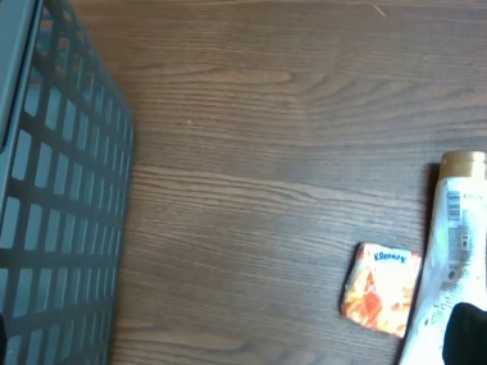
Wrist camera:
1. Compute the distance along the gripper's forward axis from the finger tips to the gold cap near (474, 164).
Estimated 259 millimeters.
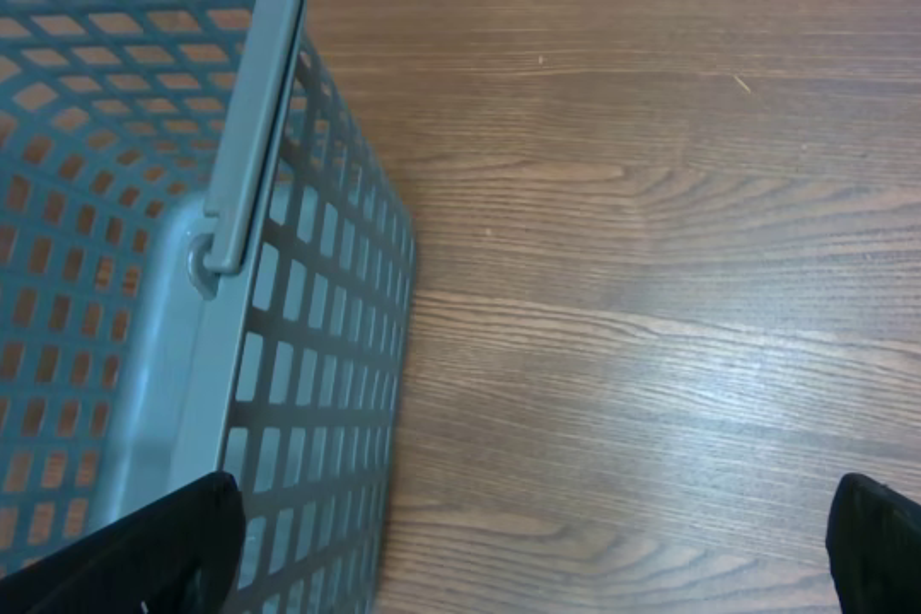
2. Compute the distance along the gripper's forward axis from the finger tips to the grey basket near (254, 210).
Estimated 116 millimeters.
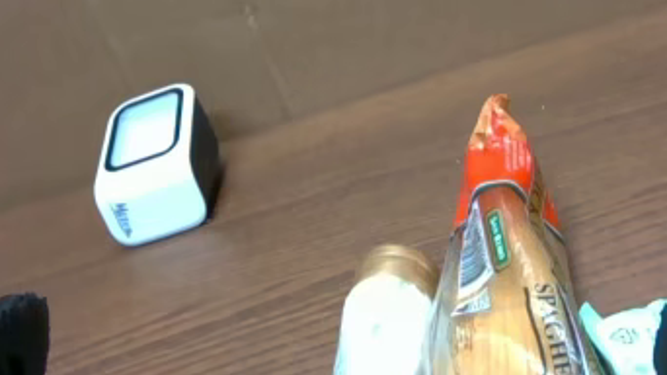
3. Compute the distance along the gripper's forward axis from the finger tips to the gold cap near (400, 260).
Estimated 199 millimeters.
